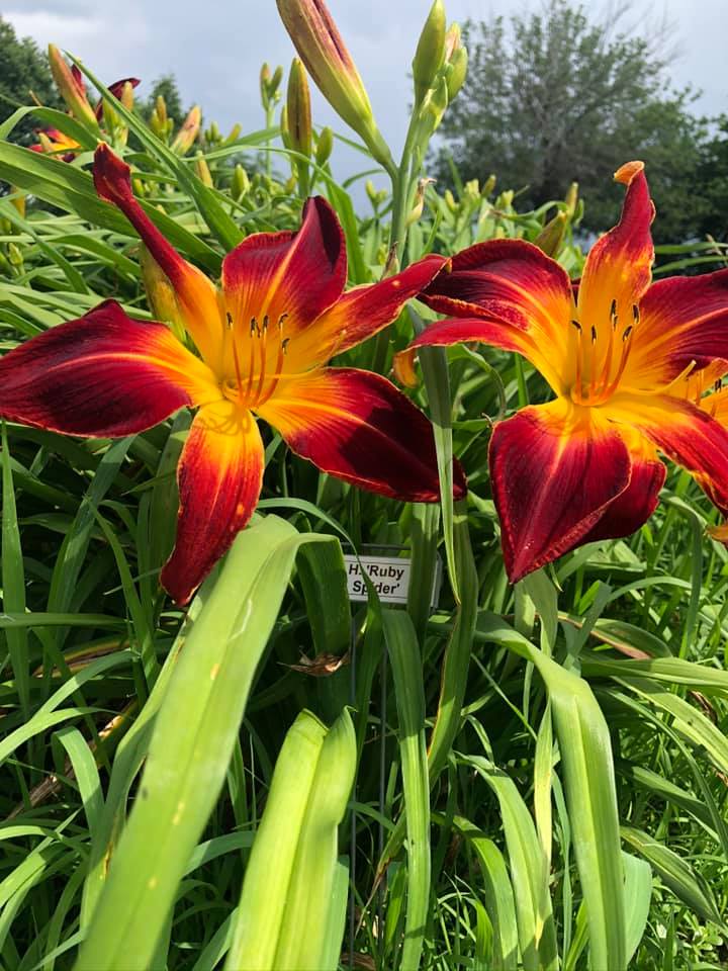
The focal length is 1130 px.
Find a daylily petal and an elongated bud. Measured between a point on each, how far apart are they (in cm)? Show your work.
Daylily petal: at (166, 257), depth ≈ 46.2 cm
Elongated bud: at (298, 109), depth ≈ 60.1 cm
Difference across the image ≈ 11.6 cm
Depth difference = 60.1 - 46.2 = 13.9 cm
Distance = √(difference across the image² + depth difference²) = √(11.6² + 13.9²) = 18.1 cm
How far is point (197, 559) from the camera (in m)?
0.412
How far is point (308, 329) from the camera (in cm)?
49.2
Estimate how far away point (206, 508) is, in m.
0.420
